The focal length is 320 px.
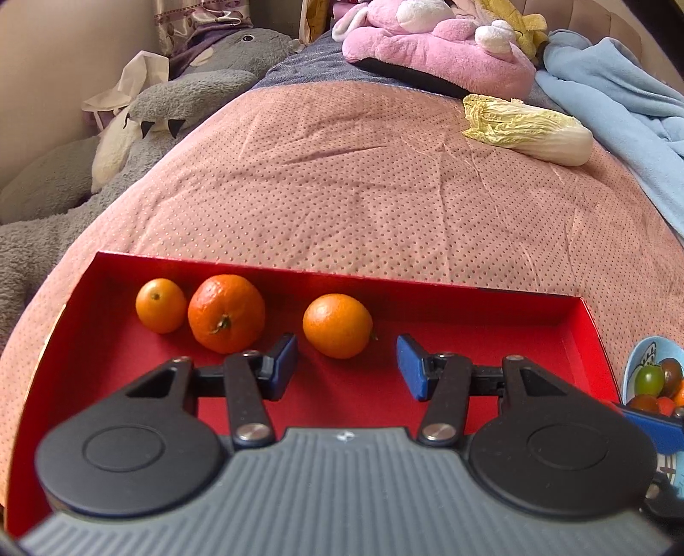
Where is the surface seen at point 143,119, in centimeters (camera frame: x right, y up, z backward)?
(-46.7, 33.0, -56.6)

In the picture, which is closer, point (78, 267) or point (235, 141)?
point (78, 267)

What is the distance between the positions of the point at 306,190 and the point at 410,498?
24.9 cm

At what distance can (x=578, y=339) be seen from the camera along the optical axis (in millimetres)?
178

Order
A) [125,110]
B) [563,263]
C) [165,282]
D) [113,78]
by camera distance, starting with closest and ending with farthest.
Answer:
[165,282], [563,263], [125,110], [113,78]

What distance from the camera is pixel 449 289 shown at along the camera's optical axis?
17.4 centimetres

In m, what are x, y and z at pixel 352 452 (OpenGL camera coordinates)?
(0.001, -0.038, -0.055)

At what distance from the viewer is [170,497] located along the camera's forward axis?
37 millimetres

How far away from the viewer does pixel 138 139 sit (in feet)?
1.915

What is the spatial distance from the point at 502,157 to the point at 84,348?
1.458ft

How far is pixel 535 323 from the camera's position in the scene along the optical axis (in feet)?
0.641

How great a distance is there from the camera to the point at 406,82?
47.1 cm

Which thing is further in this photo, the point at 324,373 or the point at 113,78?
the point at 113,78

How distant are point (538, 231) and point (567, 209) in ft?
0.240

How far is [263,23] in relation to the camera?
138.6 centimetres

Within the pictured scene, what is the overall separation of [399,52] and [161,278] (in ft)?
1.622

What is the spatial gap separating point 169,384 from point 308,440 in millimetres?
52

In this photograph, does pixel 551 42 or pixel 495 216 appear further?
pixel 551 42

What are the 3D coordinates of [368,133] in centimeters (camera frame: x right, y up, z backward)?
(2.4, 14.7, -33.9)

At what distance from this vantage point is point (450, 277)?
223 millimetres

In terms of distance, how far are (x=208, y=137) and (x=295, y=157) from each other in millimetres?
112

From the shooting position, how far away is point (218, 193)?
250 mm

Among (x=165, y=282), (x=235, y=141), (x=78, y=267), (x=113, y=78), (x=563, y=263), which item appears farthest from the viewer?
(x=113, y=78)
